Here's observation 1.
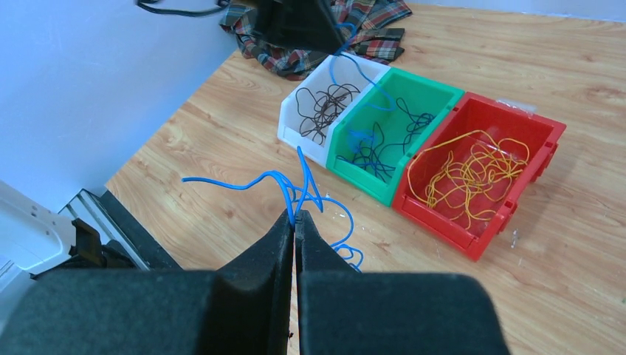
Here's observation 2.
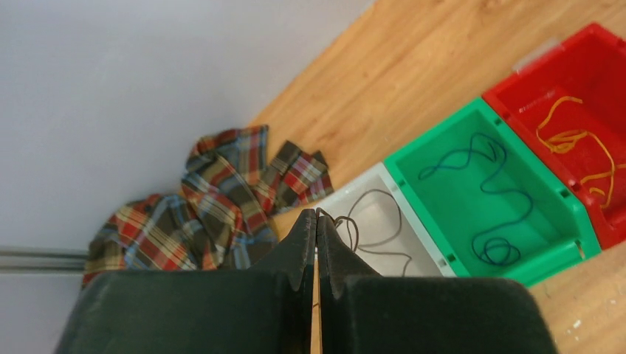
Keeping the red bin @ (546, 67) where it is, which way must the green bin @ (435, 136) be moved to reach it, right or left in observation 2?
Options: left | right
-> right
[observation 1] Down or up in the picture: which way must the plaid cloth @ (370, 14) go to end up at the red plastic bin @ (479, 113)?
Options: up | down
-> down
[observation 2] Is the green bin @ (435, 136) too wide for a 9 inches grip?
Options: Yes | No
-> No
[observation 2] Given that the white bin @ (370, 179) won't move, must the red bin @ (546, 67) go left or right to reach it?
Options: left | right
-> left
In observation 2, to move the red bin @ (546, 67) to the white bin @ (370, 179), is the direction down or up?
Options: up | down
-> down
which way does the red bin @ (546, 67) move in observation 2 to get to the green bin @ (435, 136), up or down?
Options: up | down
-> down
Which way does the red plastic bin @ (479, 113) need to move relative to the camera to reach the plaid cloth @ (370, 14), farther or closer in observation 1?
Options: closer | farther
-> farther
